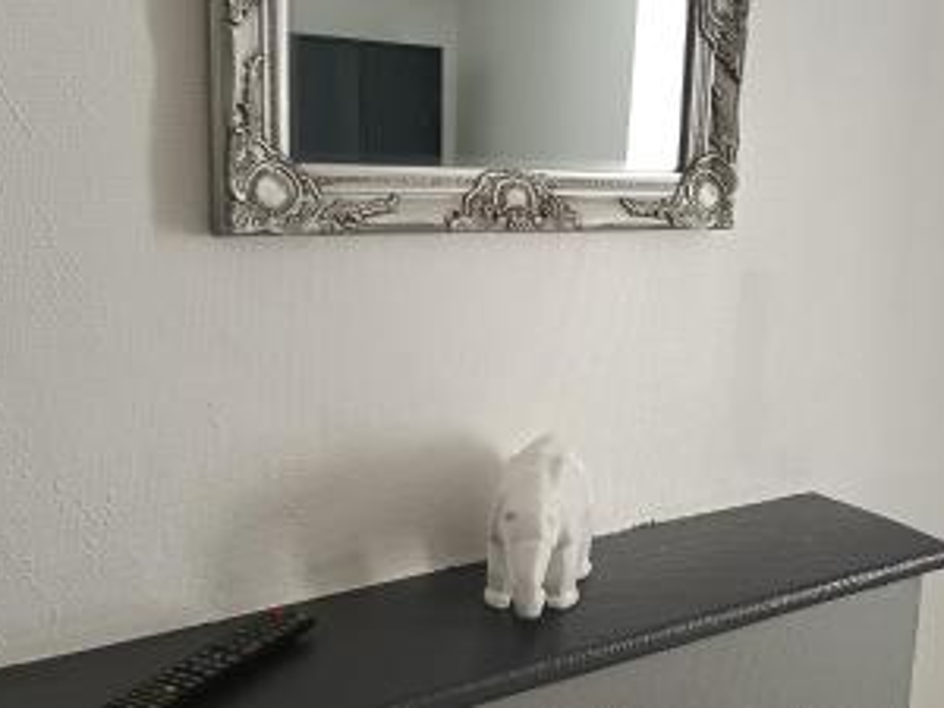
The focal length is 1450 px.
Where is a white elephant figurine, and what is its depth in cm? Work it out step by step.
Location: (539, 530)
Edges: (523, 618), (552, 438)
Apparent size = sqrt((552 - 523)^2 + (618 - 438)^2) = 182 px
Real size ≈ 14.0 cm
Distance = focal length * real size / apparent size = 1450 * 14.0 / 182 = 111.5 cm
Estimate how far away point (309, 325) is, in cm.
110.2
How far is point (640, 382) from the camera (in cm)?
129.1
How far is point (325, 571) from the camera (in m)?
1.148
